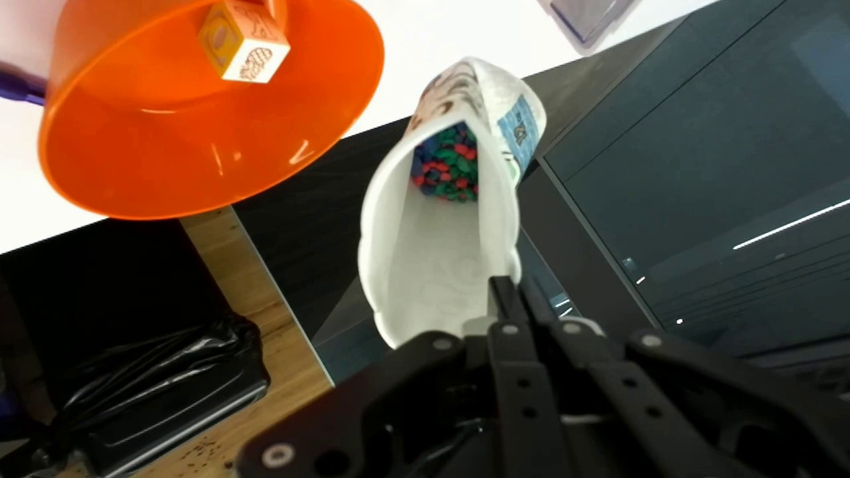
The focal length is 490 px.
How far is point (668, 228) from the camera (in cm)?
342.9
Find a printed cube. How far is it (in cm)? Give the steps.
Position in the image: (256, 60)
Edge pixels: (201, 41), (287, 41)
Size in the image = 287 - 201 = 86 px
True size ≈ 4.7 cm
Depth = focal length × true size / size in the image = 490 × 4.7 / 86 = 26.8 cm
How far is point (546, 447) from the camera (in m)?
0.08
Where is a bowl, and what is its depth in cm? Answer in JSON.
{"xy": [179, 173], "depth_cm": 30.8}
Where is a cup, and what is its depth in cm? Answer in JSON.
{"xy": [431, 259], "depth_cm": 20.2}
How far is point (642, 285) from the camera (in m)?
3.92
